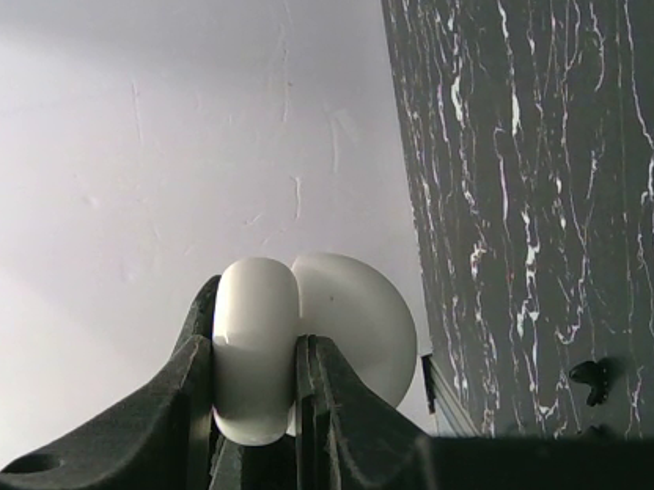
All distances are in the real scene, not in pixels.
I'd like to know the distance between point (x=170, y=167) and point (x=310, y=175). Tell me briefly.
About 18.2 centimetres.
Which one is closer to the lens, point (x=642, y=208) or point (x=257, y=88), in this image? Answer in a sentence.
Point (x=642, y=208) is the nearer one.
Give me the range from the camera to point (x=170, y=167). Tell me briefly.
Estimated at 79.9 centimetres.
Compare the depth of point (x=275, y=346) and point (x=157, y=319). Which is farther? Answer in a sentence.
Point (x=157, y=319) is farther.
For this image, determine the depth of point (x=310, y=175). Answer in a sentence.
It's roughly 81.6 centimetres from the lens.
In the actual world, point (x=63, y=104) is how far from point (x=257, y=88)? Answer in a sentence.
They're about 24.6 centimetres apart.
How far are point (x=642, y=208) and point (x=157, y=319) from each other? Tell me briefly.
approx 68.3 centimetres
